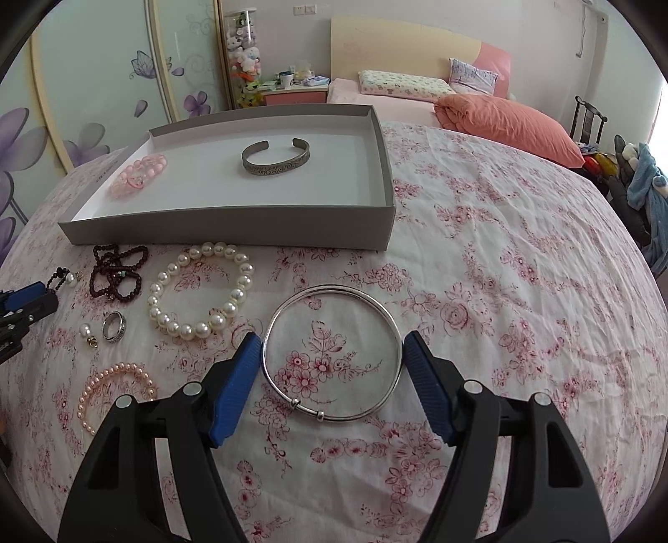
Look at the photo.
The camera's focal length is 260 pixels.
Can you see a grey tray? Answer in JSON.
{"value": true}
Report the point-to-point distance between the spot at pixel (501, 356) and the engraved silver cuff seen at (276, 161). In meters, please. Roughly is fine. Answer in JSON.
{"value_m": 0.24}
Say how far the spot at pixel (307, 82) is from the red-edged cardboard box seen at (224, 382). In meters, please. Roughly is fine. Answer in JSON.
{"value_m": null}
